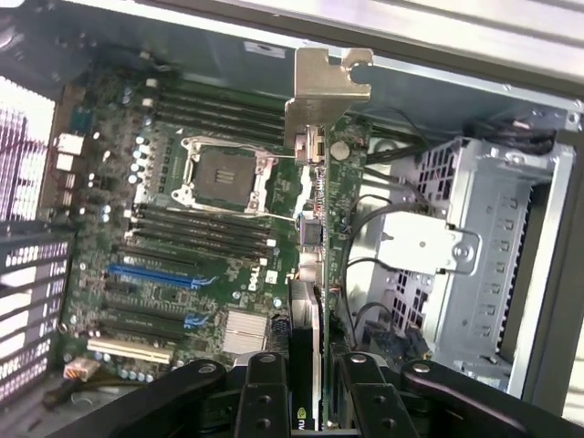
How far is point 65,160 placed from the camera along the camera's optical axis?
1.134ft

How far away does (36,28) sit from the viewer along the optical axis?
258mm

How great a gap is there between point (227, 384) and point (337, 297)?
0.961ft

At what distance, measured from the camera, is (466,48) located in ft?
1.309

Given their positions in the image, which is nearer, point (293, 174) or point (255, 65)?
point (255, 65)

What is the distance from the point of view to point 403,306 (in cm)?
36.8

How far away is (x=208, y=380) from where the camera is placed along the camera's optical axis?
93 mm

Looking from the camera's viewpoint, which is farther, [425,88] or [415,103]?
[415,103]

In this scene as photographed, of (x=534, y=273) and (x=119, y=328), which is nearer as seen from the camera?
(x=534, y=273)

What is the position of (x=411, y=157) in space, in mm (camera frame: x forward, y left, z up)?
(403, -135, 74)

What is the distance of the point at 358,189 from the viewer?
1.261ft

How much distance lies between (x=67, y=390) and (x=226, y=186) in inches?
9.53

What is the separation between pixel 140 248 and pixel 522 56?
0.467 m

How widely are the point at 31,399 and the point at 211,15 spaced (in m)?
0.367

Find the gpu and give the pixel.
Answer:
(315, 219)

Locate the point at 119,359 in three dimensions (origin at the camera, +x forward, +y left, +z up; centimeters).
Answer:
(37.8, 18.2, -14.5)

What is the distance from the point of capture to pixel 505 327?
0.312 meters

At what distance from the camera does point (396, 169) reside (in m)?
0.403
